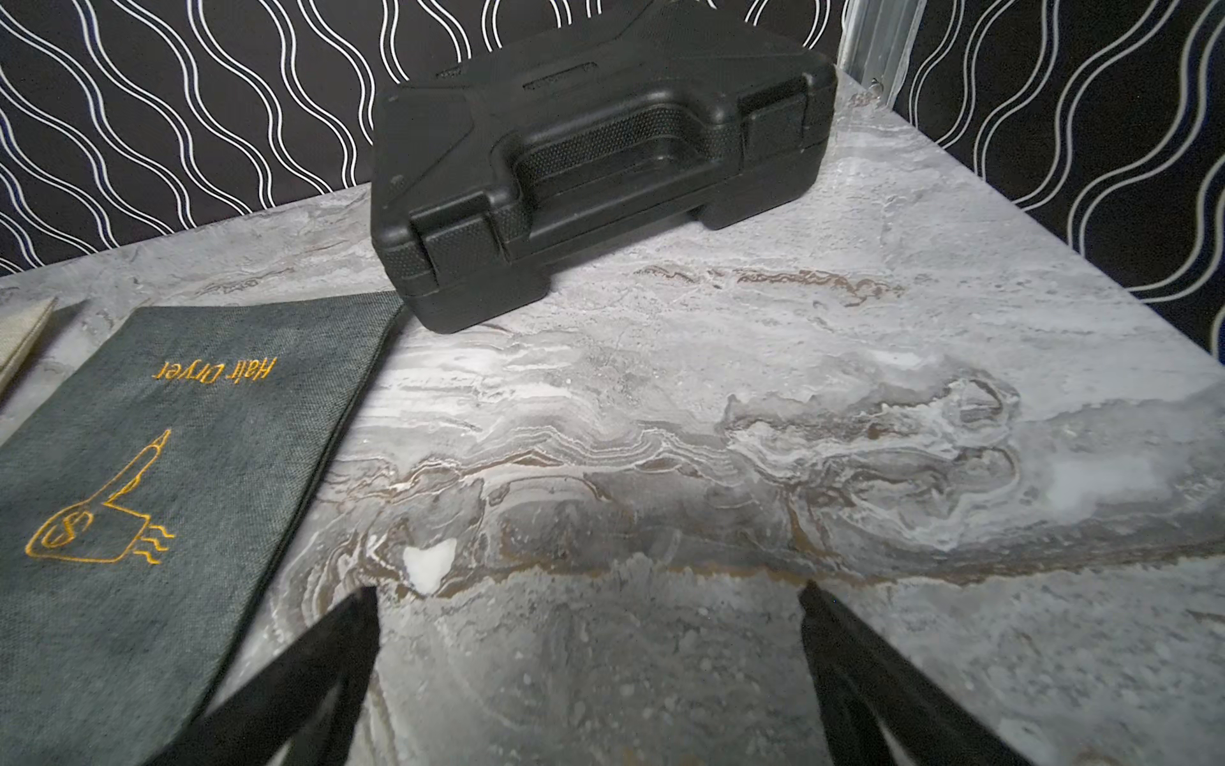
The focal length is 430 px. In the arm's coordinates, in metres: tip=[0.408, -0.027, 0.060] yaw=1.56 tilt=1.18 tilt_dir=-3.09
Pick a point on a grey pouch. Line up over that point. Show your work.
Grey pouch: at (166, 465)
Where the gripper would land: (621, 660)
Gap right in the image ~ -0.224 m
Gap up in the image ~ 0.081 m
Image right, in the arm's axes = (cos(yaw), sin(yaw)) = (cos(1.56), sin(1.56)) = (0.011, 1.000)
Image up, in the arm's axes = (-sin(yaw), cos(yaw)) = (-1.000, 0.011)
Move = gap right * image right + gap up * image up = -0.224 * (0.011, 1.000) + 0.081 * (-1.000, 0.011) = (-0.083, -0.223) m
Goal = tip + move = (0.408, -0.027) + (-0.083, -0.223) = (0.325, -0.250) m
Length of the move = sqrt((-0.083)**2 + (-0.223)**2) = 0.238 m
Lined up to begin with (within 0.02 m)? 0.238 >= 0.02, so no
